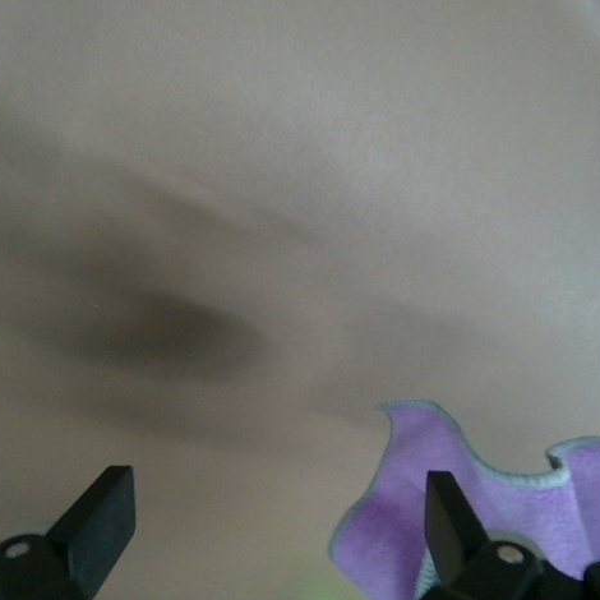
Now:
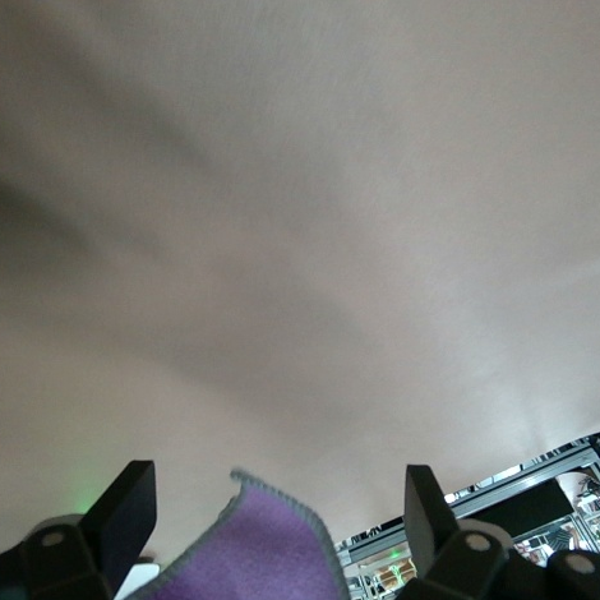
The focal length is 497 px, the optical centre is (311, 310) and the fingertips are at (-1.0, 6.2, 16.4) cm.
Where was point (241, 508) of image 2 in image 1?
[395, 432]
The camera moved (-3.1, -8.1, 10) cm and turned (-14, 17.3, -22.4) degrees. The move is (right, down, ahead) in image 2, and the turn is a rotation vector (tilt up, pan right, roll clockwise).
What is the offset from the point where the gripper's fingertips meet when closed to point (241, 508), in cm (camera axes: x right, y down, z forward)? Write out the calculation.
Match in image 1: (395, 432)
Lens distortion: small
With the camera's turn undone = (395, 432) rotated by (14, -17.3, 22.4) degrees = (218, 304)
Shift in y = 304 - 508 = -204 px
Pixels from centre = 304 - 310 = -6 px
Depth = (focal length * move down - pixels from centre * move ahead) / shift = (497 * (-8.1) - (-6) * 10) / (-204) = (-4025.7 - (-60)) / (-204) = -3965.7 / (-204) = 19.4 cm
Right of the camera = (x - centre x) * depth / focal length = (241 - 311) * 19.4 / 497 = -2.7 cm
Down from the camera = (y - centre y) * depth / focal length = (508 - 310) * 19.4 / 497 = 7.7 cm
Offset = (right, down, depth) - fingertips = (-2.7, 7.7, 19.4) - (-1.0, 6.2, 16.4) = (-1.7, 1.5, 3.0) cm
Would closing now pinch that exact spot? no
